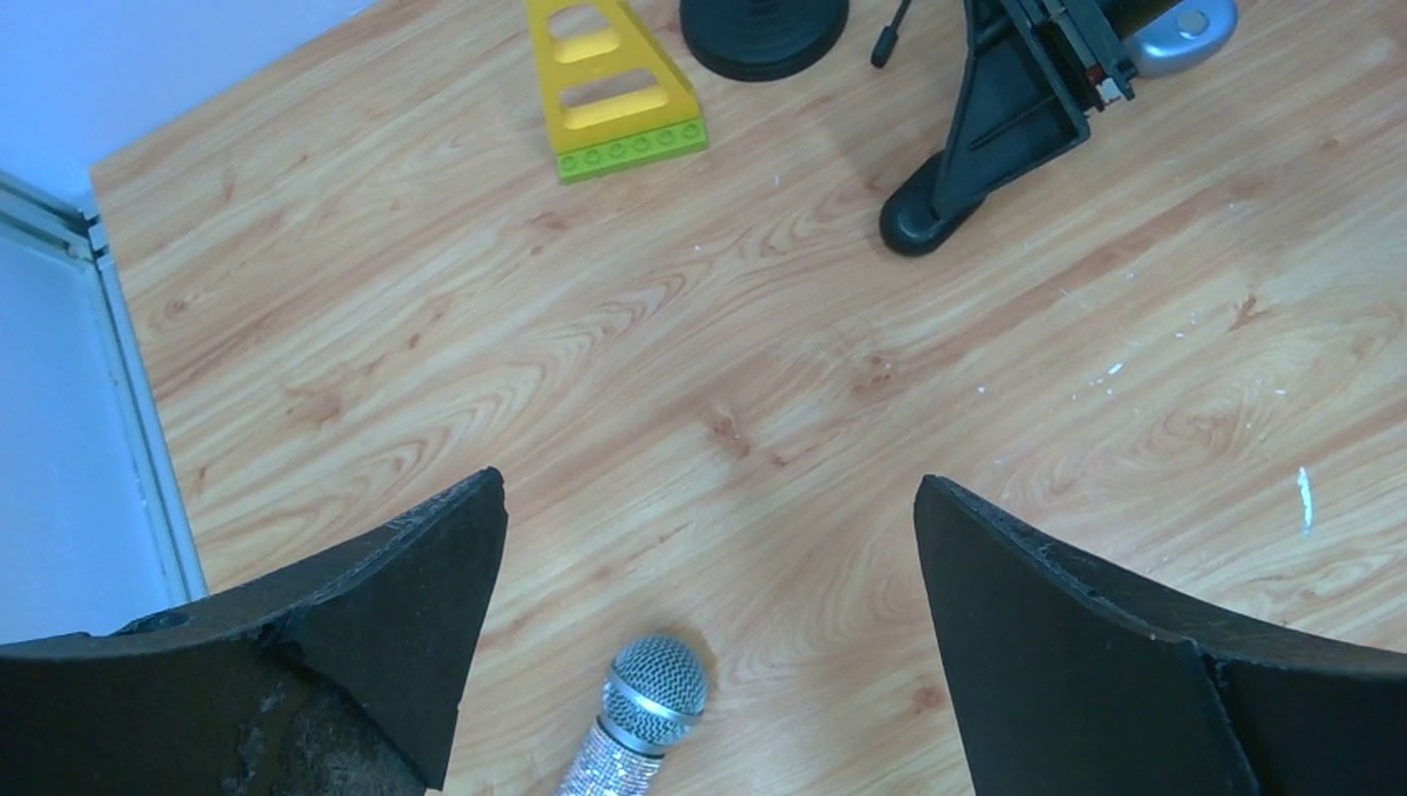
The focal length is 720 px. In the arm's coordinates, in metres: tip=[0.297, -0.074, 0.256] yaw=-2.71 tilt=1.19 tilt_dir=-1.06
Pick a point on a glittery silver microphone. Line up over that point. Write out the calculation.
Glittery silver microphone: at (657, 680)
Going straight down, the gripper lands at: (796, 569)
Error right in the image: about -0.062 m
Error up in the image: about -0.053 m
Image right, in the arm's axes = (cos(yaw), sin(yaw)) = (cos(-2.71), sin(-2.71)) = (-0.908, -0.418)
Image up, in the arm's axes = (-sin(yaw), cos(yaw)) = (0.418, -0.908)
Move = error right * image right + error up * image up = -0.062 * (-0.908, -0.418) + (-0.053) * (0.418, -0.908) = (0.034, 0.074) m
Goal = tip + move = (0.297, -0.074) + (0.034, 0.074) = (0.331, 0.000) m
Length of the move = sqrt(0.034^2 + 0.074^2) = 0.081 m
Lined up to begin with (within 0.02 m)? 0.081 >= 0.02, so no
